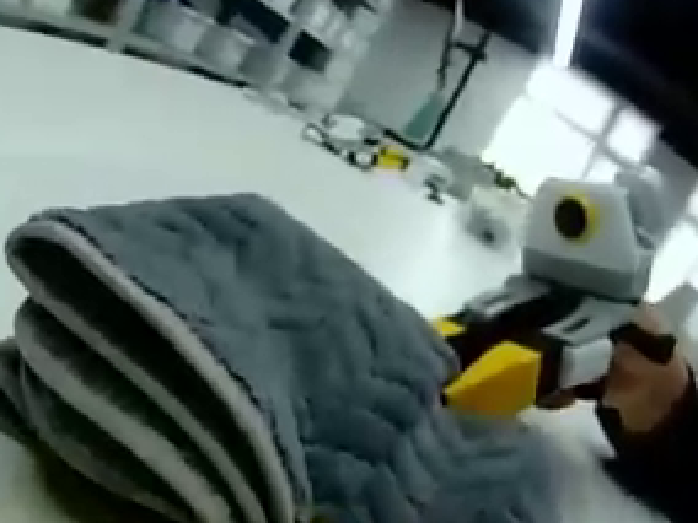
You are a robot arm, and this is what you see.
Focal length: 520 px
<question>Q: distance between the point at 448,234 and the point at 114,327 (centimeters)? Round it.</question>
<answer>approx 92 centimeters</answer>
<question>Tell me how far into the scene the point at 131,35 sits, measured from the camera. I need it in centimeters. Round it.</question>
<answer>230 centimeters, roughly.</answer>
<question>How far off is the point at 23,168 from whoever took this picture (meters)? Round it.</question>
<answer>Roughly 0.28 meters.</answer>
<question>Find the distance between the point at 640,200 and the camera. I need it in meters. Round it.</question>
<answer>Depth: 0.27 meters.</answer>
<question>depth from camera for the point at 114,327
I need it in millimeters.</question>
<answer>The depth is 105 millimeters.</answer>
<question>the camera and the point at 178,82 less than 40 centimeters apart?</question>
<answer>No</answer>
